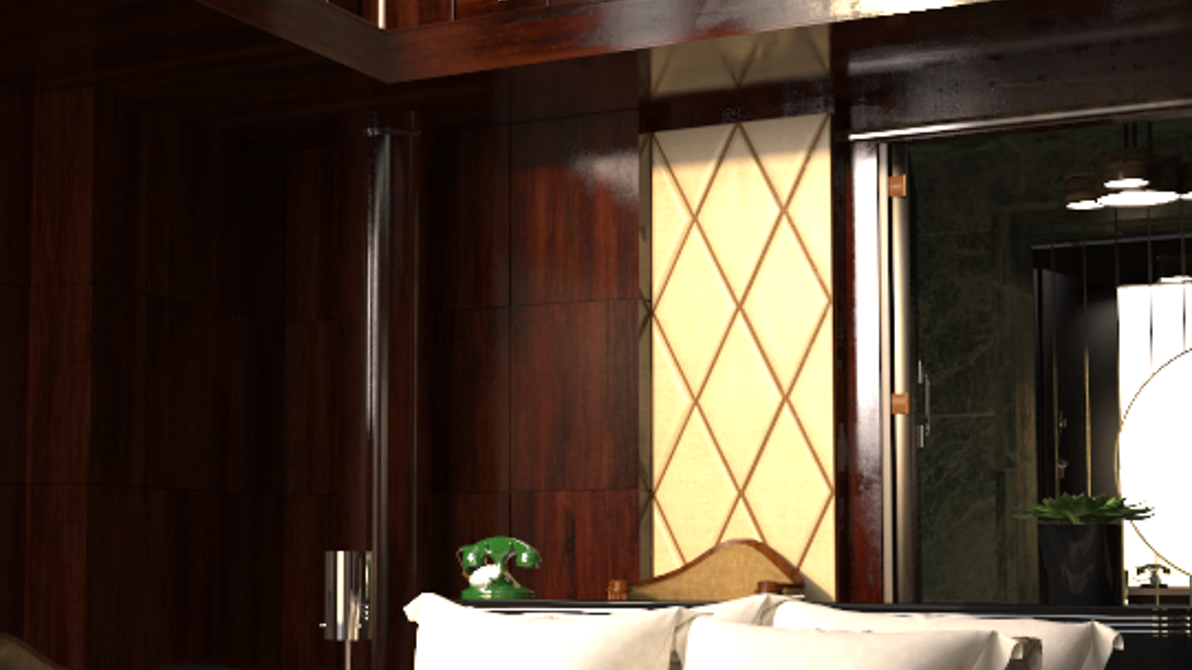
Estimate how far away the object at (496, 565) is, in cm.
412.9
